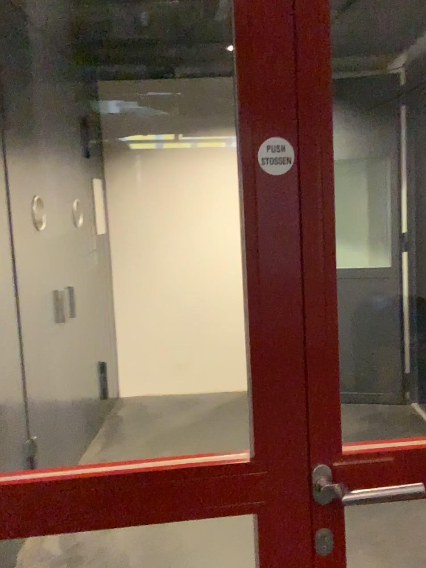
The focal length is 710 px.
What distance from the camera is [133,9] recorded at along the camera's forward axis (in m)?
3.69

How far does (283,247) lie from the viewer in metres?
1.14

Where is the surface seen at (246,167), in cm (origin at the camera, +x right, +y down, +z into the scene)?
(5, -19, 114)

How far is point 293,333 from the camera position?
1150 millimetres

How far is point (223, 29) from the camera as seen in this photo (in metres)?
3.52

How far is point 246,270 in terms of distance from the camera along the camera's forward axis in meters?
1.15

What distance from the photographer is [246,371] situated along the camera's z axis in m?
1.15

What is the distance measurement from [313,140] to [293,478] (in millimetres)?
557

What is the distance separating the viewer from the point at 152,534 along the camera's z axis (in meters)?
3.43

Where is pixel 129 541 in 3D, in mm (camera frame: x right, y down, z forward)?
(-390, 1209, 3351)

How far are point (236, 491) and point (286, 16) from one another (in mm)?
770

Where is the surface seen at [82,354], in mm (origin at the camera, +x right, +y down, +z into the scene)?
(-839, 454, 4632)

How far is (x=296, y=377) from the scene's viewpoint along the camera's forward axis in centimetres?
116

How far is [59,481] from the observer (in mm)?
1154

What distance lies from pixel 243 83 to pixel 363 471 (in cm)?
67
